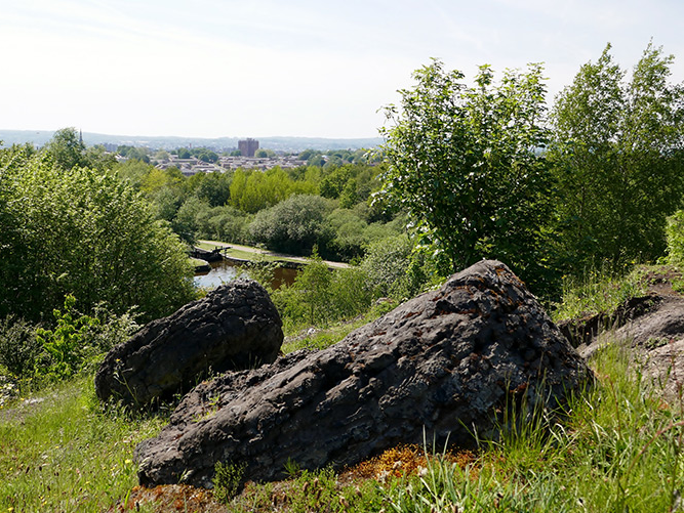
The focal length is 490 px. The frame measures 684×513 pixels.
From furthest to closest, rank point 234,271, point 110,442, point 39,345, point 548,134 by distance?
point 234,271, point 39,345, point 548,134, point 110,442

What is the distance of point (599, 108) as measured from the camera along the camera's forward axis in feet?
60.9

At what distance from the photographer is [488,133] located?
8.34 metres

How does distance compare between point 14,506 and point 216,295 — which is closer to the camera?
point 14,506

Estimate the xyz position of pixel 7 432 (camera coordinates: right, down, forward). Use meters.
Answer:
(-4.08, 2.15, 5.92)

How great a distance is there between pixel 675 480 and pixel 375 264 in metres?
32.1

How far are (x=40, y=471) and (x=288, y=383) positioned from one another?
2.65 meters

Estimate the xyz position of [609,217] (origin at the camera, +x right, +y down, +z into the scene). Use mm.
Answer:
(9910, -1438, 18077)

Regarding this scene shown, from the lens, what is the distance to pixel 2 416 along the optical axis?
6.61 metres

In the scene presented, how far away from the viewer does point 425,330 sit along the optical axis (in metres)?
4.06

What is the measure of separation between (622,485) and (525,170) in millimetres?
6215

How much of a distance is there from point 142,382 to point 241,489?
3.38 metres

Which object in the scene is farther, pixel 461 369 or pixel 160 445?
pixel 160 445

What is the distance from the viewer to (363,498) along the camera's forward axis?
3.20 metres

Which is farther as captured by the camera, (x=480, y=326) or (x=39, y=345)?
(x=39, y=345)

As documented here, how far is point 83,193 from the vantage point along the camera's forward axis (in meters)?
21.3

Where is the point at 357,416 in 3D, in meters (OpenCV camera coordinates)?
(0.12, 1.25, 3.79)

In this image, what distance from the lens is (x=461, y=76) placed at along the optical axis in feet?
27.6

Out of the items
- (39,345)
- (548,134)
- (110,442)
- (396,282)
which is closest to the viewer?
(110,442)

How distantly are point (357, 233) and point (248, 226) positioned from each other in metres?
19.4

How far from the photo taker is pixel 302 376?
4.13m

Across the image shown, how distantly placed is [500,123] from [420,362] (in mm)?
5889

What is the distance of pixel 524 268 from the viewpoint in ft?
26.5
